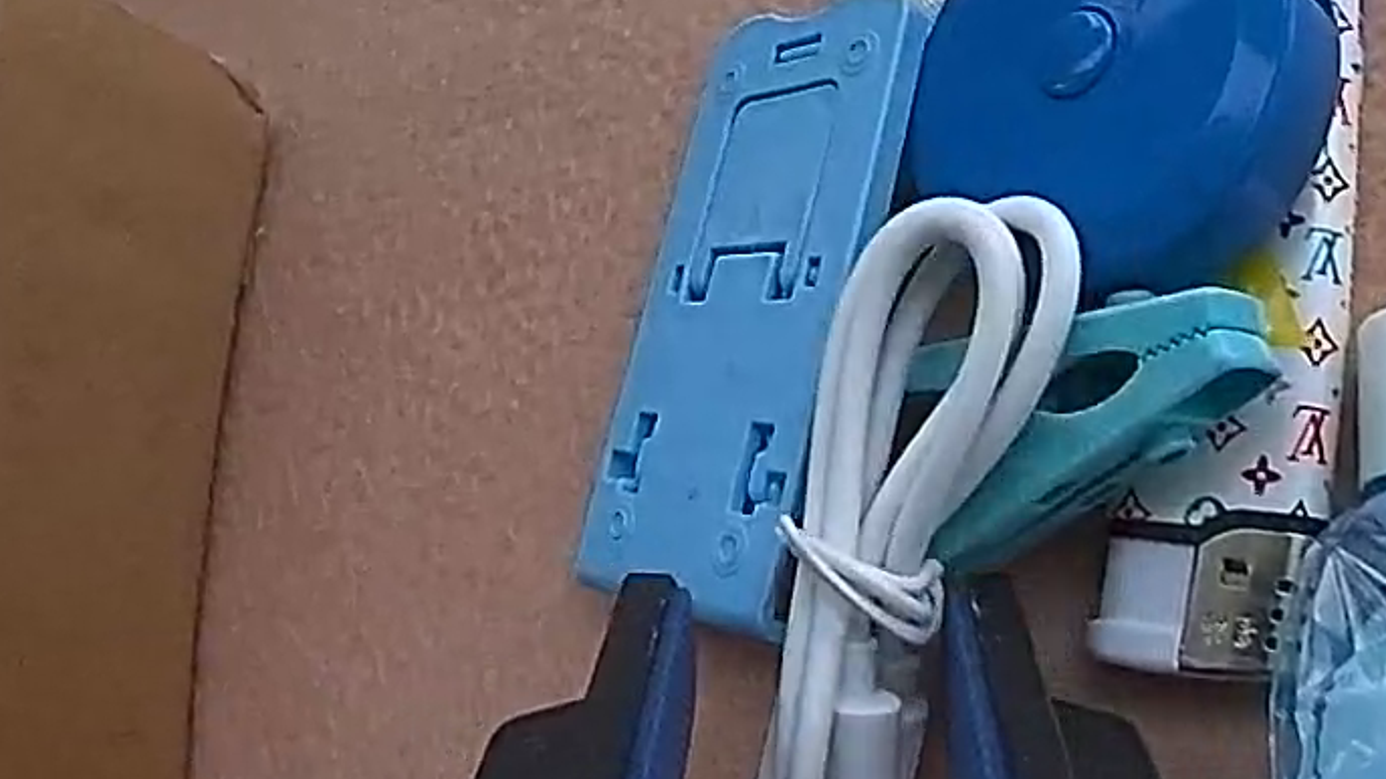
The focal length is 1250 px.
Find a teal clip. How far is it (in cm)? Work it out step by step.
Pixel: (1112, 404)
Endpoints: (972, 491), (1254, 303)
Span in pixels = sqrt((1254 - 972)^2 + (491 - 303)^2) = 339 px
True span: about 3.2 cm
Distance from the camera = focal length * true span / span in pixels = 1250 * 3.2 / 339 = 11.8 cm
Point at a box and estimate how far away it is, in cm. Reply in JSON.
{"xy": [3, 344], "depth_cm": 15.3}
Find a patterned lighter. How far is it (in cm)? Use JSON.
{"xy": [1253, 444], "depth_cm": 11.5}
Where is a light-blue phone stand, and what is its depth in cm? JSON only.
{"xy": [749, 283], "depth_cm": 14.5}
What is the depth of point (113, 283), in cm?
17.5
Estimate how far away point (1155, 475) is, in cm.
12.0
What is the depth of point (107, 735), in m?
0.164
